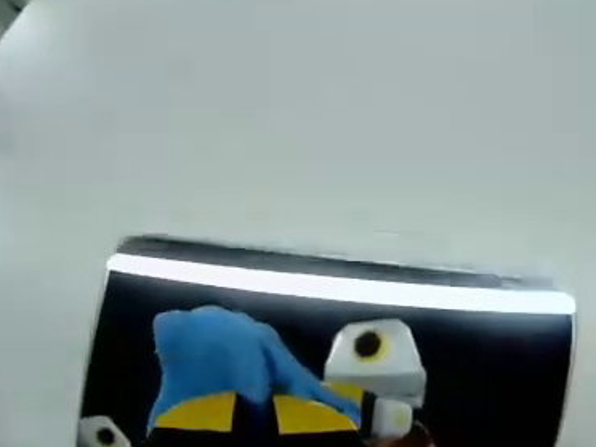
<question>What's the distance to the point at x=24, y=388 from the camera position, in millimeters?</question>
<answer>154 millimeters</answer>
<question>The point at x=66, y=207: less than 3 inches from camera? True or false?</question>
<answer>false</answer>
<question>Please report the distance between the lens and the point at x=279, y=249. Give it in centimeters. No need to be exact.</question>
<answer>15 centimeters</answer>
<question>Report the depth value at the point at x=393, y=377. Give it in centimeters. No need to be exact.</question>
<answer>12 centimeters</answer>
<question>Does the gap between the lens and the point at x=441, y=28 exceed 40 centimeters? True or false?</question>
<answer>false</answer>
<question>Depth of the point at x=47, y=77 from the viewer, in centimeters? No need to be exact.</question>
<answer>28 centimeters</answer>
